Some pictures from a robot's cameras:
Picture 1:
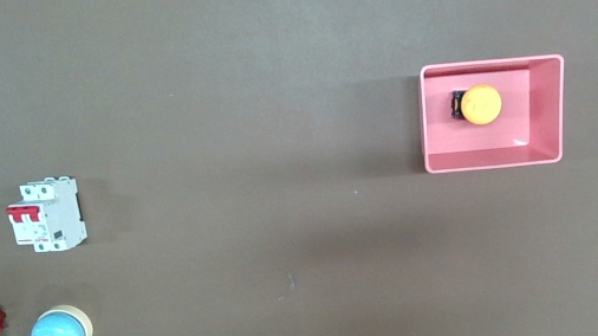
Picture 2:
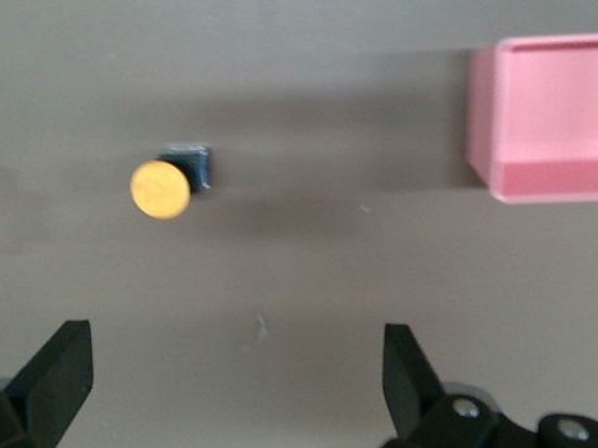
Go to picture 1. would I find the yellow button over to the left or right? Right.
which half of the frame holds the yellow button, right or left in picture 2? Left.
